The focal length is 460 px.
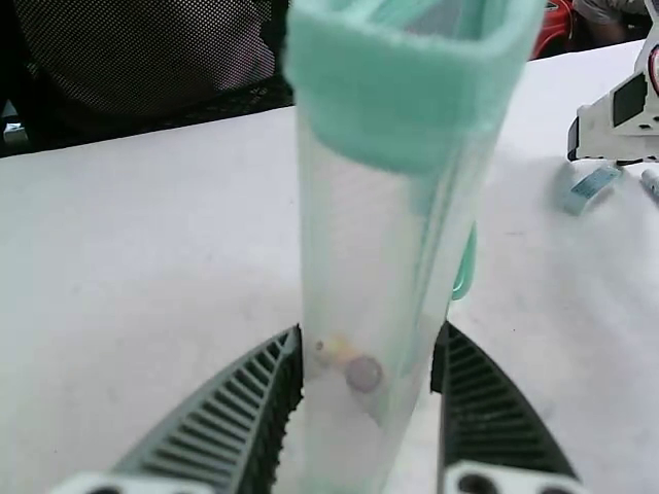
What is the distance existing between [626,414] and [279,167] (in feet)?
0.944

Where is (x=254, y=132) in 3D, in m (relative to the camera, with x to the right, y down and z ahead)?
(-0.070, -0.108, 0.425)

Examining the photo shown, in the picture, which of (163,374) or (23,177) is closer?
(163,374)

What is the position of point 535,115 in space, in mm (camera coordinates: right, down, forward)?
(181, -118, 412)

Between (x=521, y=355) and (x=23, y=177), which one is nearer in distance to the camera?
(x=521, y=355)

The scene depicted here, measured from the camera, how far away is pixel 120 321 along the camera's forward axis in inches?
11.37

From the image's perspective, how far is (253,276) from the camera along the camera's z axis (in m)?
0.307

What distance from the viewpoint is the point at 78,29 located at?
496 millimetres

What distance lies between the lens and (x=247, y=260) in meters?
0.317

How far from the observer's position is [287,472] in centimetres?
22.0

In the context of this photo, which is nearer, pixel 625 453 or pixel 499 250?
pixel 625 453

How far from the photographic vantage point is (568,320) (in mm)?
267

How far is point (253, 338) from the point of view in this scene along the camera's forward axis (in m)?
0.273

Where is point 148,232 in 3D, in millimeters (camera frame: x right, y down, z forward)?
(-134, -13, 344)

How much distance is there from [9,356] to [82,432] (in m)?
0.079

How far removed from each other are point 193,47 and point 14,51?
0.199 metres

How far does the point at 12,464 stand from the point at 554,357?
0.937ft

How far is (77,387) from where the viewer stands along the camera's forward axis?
0.260 meters

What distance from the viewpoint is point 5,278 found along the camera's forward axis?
0.321 metres

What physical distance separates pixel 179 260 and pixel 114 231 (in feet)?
0.214

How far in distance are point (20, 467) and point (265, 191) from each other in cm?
23.0
